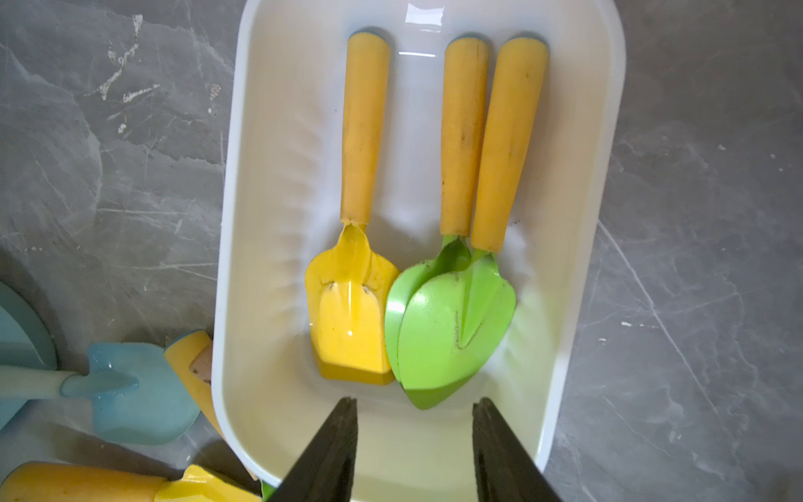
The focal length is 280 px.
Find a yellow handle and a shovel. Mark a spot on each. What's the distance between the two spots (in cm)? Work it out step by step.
Yellow handle: pixel (522, 58), depth: about 14.0 cm
Shovel: pixel (458, 314), depth: about 15.8 cm
Offset in the image plane: about 12.6 cm
Depth offset = 15.8 - 14.0 = 1.8 cm
Total distance = sqrt(offset in the image plane^2 + depth offset^2) = sqrt(12.6^2 + 1.8^2) = 12.7 cm
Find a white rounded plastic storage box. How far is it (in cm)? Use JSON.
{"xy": [274, 398], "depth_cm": 16.8}
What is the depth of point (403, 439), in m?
0.177
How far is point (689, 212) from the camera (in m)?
0.177
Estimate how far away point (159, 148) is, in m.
0.203
